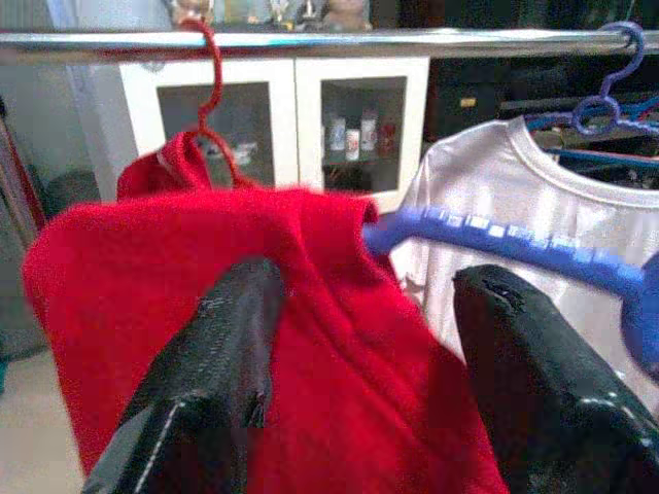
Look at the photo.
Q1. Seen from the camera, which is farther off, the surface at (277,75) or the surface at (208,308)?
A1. The surface at (277,75)

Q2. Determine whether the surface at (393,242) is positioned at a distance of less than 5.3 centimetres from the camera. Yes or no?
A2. No

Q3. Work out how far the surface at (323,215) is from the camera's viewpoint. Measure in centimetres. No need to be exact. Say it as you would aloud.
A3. Ten centimetres

